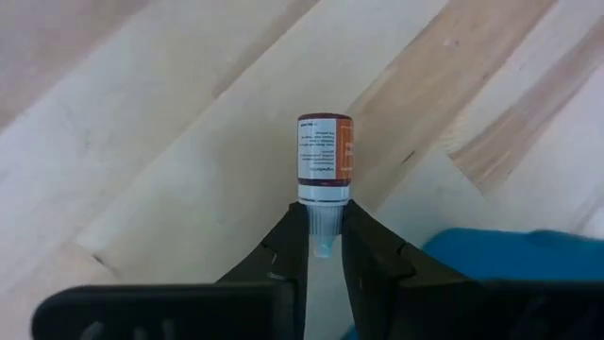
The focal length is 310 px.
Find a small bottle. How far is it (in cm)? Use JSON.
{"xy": [324, 127], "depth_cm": 9.5}
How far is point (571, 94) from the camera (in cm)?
16.9
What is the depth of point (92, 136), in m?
0.121
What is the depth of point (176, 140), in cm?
12.8
